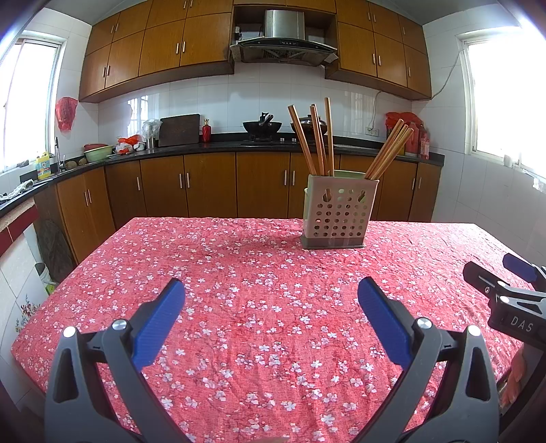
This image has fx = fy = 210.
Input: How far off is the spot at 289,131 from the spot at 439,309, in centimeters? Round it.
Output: approx 193 centimeters
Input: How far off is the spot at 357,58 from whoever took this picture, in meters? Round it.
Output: It's 1.29 meters away.
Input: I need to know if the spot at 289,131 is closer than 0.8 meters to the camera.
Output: No.
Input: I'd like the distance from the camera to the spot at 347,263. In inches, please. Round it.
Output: 14 inches.
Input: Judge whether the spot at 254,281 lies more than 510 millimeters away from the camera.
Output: No.
